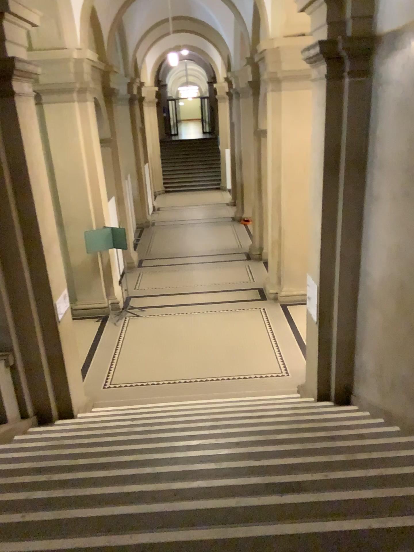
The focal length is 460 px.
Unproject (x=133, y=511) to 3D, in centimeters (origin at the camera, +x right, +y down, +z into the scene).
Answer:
(-37, 123, 232)

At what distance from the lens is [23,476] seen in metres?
3.09

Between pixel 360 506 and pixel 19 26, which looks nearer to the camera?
pixel 360 506

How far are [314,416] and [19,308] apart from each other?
3134mm

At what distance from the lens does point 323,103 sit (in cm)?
437

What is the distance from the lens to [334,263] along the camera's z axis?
4664 mm

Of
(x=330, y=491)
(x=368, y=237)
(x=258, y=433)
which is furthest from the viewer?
(x=368, y=237)

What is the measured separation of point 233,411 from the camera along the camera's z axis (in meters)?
4.77

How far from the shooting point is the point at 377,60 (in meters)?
3.74

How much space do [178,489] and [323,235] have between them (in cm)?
292

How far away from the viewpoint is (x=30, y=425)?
4.80 m

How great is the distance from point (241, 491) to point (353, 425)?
67.8 inches

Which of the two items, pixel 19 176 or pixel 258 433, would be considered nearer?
pixel 258 433

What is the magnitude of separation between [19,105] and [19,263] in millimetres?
1698

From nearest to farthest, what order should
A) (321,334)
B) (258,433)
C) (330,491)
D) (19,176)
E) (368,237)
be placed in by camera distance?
(330,491) < (258,433) < (368,237) < (19,176) < (321,334)

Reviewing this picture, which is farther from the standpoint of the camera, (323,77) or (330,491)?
(323,77)

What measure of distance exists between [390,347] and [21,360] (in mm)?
3604

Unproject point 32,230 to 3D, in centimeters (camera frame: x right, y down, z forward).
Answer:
(-177, -40, 466)

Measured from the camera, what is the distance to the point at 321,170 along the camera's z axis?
4.51m

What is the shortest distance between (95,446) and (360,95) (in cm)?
378

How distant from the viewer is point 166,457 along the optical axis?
3.31m

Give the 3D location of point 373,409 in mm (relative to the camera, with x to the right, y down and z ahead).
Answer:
(1561, 1307, 4273)

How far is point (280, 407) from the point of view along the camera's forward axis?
4801 millimetres
